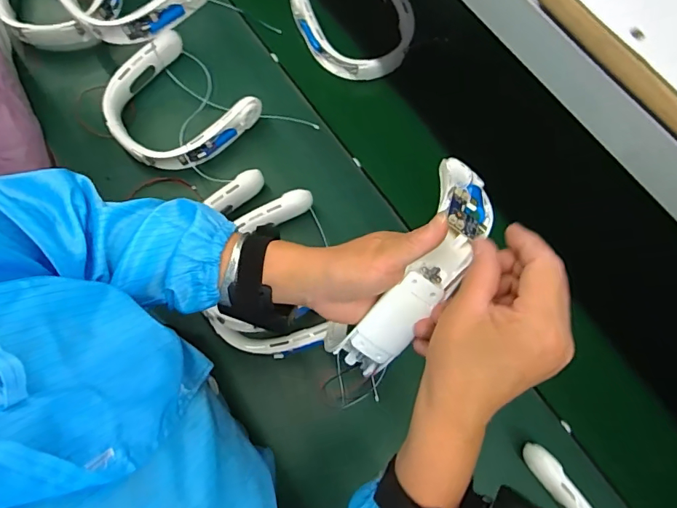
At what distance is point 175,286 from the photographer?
0.38 m

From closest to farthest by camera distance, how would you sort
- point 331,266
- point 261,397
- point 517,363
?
point 517,363 → point 331,266 → point 261,397

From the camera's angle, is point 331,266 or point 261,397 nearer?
point 331,266

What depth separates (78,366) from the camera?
26.1cm

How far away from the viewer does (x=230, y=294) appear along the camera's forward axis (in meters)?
0.39

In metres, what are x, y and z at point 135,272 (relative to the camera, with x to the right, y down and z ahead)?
(-0.165, 0.015, 0.378)

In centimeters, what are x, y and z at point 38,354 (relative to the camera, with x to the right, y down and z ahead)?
(-15.8, 5.3, 24.4)

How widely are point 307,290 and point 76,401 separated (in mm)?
180

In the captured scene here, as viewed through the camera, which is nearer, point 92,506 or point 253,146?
point 92,506

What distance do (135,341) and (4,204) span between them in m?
0.12

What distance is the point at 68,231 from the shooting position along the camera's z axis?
0.35 m

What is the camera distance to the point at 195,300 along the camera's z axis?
39.3cm

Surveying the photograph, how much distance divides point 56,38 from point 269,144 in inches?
16.31

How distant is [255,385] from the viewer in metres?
0.69

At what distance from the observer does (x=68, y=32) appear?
31.13 inches

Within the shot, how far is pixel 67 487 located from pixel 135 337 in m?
0.11

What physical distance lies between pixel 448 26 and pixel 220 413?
2.498 feet

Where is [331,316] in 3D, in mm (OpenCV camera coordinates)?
(-6, 52, 387)

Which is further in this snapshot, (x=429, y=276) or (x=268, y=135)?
(x=268, y=135)

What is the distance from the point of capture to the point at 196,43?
32.93 inches

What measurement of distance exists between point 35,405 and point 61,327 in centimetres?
5.5

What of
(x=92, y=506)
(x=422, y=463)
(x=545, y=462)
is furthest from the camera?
(x=545, y=462)

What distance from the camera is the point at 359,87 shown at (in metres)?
0.92
